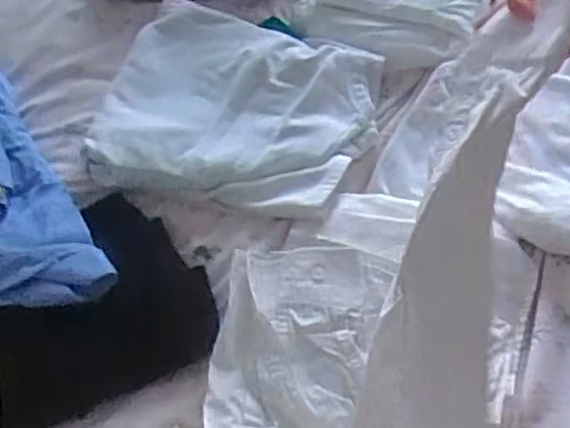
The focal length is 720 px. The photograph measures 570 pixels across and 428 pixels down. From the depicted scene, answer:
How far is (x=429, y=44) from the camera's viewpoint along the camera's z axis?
2.919 ft

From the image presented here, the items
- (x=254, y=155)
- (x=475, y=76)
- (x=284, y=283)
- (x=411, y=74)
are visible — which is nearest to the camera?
(x=475, y=76)

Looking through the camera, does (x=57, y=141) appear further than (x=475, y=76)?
Yes

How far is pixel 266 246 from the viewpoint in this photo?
0.781 metres

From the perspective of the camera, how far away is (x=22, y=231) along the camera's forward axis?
2.514ft

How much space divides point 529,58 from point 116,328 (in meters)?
0.465

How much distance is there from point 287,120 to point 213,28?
162 millimetres

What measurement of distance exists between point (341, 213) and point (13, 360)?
37.1 centimetres

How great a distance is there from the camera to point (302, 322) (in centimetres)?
72.2

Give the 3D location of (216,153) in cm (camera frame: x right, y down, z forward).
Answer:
(-7.9, -7.0, 82.5)

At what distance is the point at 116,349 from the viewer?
28.74 inches

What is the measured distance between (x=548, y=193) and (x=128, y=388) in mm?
470

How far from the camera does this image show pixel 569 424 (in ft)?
2.126

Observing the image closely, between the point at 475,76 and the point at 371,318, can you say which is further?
the point at 371,318

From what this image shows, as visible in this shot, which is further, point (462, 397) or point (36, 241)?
point (36, 241)

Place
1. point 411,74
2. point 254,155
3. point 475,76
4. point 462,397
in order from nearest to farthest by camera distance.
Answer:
point 475,76 < point 462,397 < point 254,155 < point 411,74

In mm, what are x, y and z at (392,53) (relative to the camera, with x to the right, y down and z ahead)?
(133, -197, 889)

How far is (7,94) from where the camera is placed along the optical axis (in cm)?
87.7

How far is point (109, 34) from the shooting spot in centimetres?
92.2

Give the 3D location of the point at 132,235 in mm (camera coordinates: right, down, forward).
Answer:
(-171, 24, 812)

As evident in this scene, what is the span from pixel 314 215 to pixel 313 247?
4.4 cm

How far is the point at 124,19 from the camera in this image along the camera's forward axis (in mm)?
918

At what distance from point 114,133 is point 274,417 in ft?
1.191
